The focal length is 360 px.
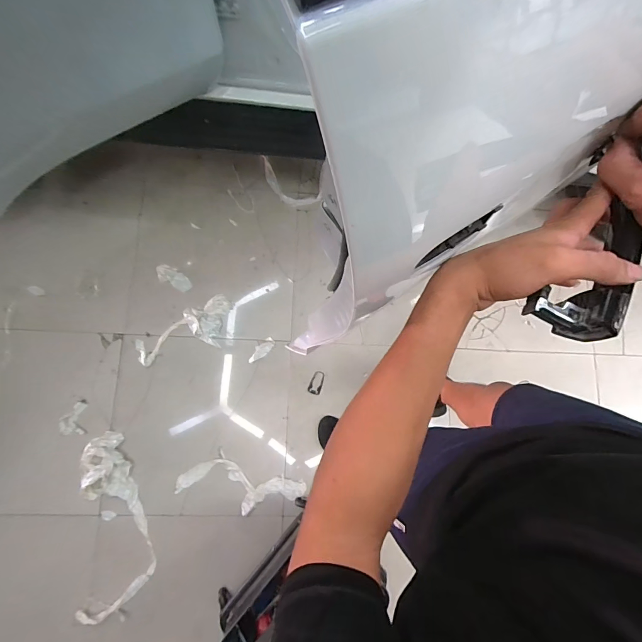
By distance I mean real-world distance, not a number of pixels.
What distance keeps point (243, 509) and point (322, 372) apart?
1.761 ft

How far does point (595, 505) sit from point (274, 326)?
1124 millimetres

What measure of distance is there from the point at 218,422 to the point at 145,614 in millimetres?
668

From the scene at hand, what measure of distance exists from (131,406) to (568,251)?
4.298 ft

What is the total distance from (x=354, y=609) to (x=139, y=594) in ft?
4.41

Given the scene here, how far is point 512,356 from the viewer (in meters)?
1.36

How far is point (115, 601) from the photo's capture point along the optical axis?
1.18m

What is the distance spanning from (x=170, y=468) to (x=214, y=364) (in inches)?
14.86

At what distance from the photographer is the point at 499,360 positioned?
1.35 m

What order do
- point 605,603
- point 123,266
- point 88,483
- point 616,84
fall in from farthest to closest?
point 123,266
point 88,483
point 616,84
point 605,603

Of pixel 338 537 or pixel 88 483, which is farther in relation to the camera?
pixel 88 483

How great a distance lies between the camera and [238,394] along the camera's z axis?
126.9 cm

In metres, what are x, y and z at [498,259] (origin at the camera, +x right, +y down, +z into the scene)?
(0.134, -0.046, 0.270)

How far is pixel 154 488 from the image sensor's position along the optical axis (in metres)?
1.22

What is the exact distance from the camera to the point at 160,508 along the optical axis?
122.4cm

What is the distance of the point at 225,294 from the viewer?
4.421 ft

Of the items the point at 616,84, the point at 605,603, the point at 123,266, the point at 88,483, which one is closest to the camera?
the point at 605,603

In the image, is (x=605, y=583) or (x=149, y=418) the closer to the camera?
(x=605, y=583)

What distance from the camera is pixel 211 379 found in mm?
1276

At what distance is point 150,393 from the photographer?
1.24 m

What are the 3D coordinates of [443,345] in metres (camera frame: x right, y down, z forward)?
(0.100, 0.020, 0.294)

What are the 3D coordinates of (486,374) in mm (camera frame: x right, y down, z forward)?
(625, 201, 1356)

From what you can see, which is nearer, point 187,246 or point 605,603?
point 605,603
